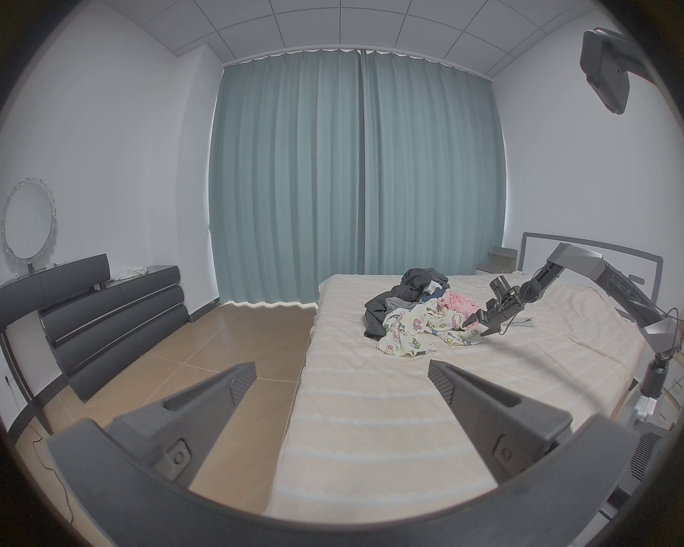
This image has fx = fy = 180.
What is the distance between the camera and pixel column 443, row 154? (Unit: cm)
150 centimetres
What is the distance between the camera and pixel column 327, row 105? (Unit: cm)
140 centimetres
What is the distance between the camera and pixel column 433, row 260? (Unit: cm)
174 centimetres
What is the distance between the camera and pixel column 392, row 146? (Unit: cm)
149 centimetres
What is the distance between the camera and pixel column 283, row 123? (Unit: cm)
145 centimetres
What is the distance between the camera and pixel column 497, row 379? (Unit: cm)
36 centimetres
